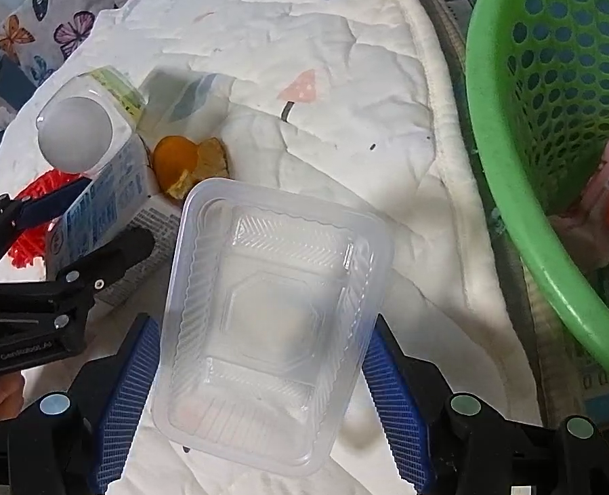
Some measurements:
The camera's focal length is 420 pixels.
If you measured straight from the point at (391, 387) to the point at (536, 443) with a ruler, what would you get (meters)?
Approximately 0.038m.
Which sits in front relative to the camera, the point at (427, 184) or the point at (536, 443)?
The point at (536, 443) is closest.
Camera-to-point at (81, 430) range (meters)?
Maybe 0.068m.
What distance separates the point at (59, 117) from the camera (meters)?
Maybe 0.179m.
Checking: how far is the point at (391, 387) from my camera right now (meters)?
Roughly 0.095m from the viewpoint.
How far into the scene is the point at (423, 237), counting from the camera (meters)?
I'd say 0.156m.
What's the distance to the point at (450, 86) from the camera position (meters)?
Roughly 0.170m.
